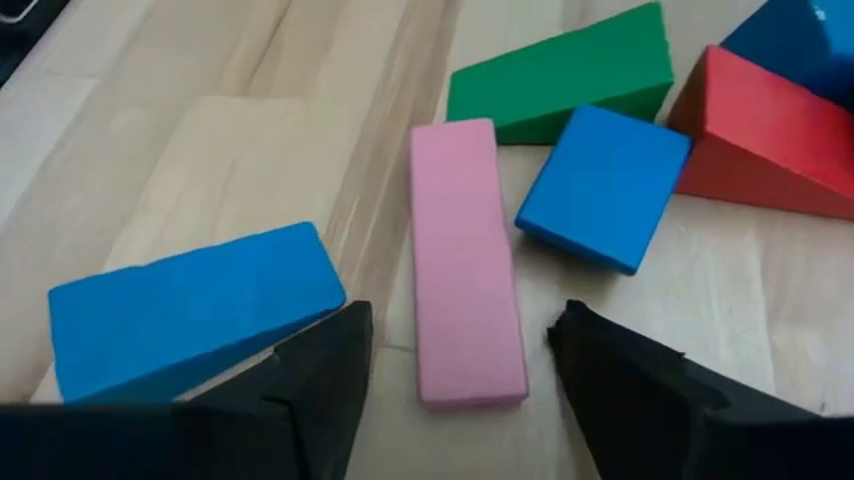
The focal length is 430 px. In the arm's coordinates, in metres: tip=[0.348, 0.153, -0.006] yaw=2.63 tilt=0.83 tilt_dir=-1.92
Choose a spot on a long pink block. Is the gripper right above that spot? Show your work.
Long pink block: pixel (473, 374)
Where the gripper would land: (470, 315)
Offset right in the image: about 0.000 m
Offset up in the image: about -0.015 m
Image right, in the arm's axes = (cos(yaw), sin(yaw)) = (cos(2.63), sin(2.63)) = (-0.872, 0.490)
Image up, in the arm's axes = (-sin(yaw), cos(yaw)) = (-0.490, -0.872)
Move = offset right * image right + offset up * image up = 0.000 * (-0.872, 0.490) + (-0.015) * (-0.490, -0.872) = (0.007, 0.013) m
Goal = tip + move = (0.348, 0.153) + (0.007, 0.013) = (0.355, 0.166) m
Length of the move = sqrt(0.007^2 + 0.013^2) = 0.015 m
Lined up (within 0.02 m)? 0.015 < 0.02, so yes
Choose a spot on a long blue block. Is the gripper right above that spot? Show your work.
Long blue block: pixel (158, 322)
Where the gripper would land: (470, 315)
Offset right in the image: about -0.075 m
Offset up in the image: about -0.003 m
Image right, in the arm's axes = (cos(yaw), sin(yaw)) = (cos(2.63), sin(2.63)) = (-0.872, 0.490)
Image up, in the arm's axes = (-sin(yaw), cos(yaw)) = (-0.490, -0.872)
Move = offset right * image right + offset up * image up = -0.075 * (-0.872, 0.490) + (-0.003) * (-0.490, -0.872) = (0.067, -0.034) m
Goal = tip + move = (0.348, 0.153) + (0.067, -0.034) = (0.415, 0.119) m
Length of the move = sqrt(0.067^2 + (-0.034)^2) = 0.075 m
Lined up (within 0.02 m)? 0.075 >= 0.02, so no
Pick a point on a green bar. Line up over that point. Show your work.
Green bar: pixel (601, 66)
Where the gripper would land: (470, 315)
Offset right in the image: about 0.039 m
Offset up in the image: about 0.065 m
Image right, in the arm's axes = (cos(yaw), sin(yaw)) = (cos(2.63), sin(2.63)) = (-0.872, 0.490)
Image up, in the arm's axes = (-sin(yaw), cos(yaw)) = (-0.490, -0.872)
Move = offset right * image right + offset up * image up = 0.039 * (-0.872, 0.490) + 0.065 * (-0.490, -0.872) = (-0.066, -0.038) m
Goal = tip + move = (0.348, 0.153) + (-0.066, -0.038) = (0.282, 0.115) m
Length of the move = sqrt((-0.066)^2 + (-0.038)^2) = 0.076 m
Lined up before moving (within 0.02 m)? 0.076 >= 0.02, so no
